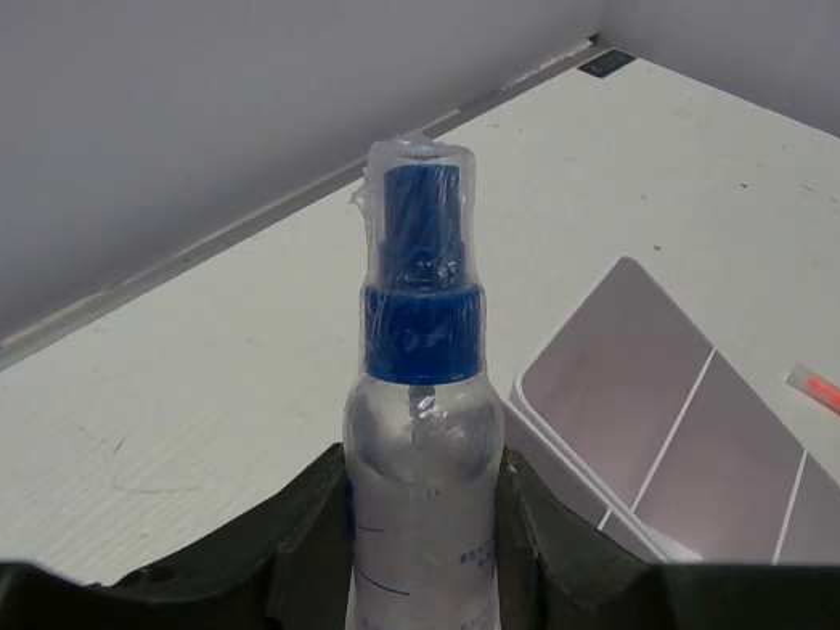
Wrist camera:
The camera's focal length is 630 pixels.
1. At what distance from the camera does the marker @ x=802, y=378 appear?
Depth: 16.1 inches.
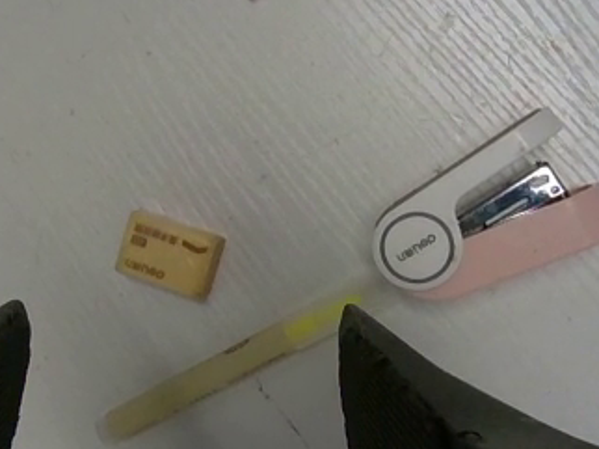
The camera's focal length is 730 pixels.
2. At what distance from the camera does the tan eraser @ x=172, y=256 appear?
Depth: 9.8 inches.
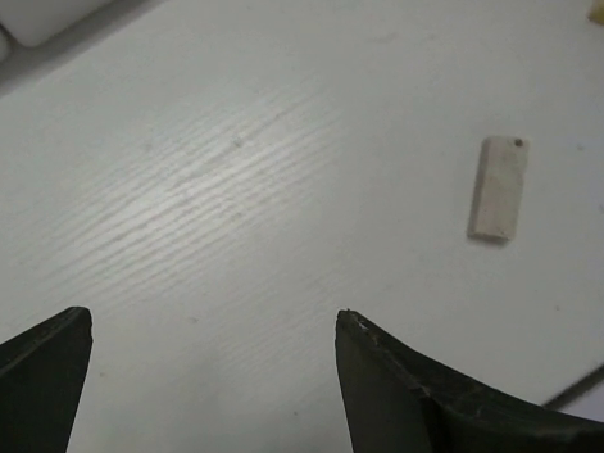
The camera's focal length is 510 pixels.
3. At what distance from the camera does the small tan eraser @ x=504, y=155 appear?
Depth: 10.3 inches.
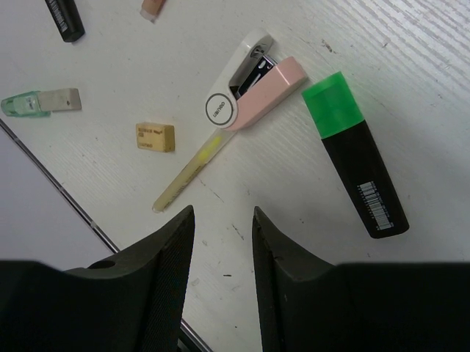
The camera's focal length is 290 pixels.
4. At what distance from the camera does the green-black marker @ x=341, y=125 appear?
Depth: 6.6 inches.
